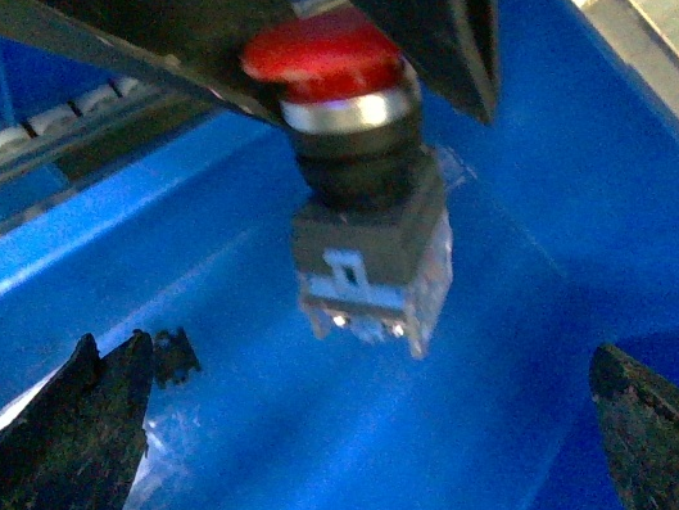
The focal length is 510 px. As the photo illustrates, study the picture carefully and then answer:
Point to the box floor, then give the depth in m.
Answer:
(304,466), 0.342 m

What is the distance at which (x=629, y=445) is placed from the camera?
0.289 feet

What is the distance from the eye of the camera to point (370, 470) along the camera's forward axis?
361 millimetres

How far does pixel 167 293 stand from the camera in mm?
344

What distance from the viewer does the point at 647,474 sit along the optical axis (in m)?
0.08

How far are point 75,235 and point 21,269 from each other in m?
0.02

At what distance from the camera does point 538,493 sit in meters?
0.42

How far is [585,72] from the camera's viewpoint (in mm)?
387

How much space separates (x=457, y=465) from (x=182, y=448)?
0.675ft

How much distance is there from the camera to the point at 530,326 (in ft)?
1.57

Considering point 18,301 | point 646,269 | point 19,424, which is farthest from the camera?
point 646,269

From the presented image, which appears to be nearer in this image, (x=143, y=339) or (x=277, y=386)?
(x=143, y=339)

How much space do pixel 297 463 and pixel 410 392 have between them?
106 mm

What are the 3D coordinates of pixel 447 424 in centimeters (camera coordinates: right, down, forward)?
(8.4, 13.2, 40.2)

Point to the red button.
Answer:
[343, 67]

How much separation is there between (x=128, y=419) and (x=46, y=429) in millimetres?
16

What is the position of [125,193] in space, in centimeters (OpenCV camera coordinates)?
(-8.2, -2.4, 19.4)

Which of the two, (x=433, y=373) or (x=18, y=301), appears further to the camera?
(x=433, y=373)

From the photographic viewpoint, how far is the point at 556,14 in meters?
0.38
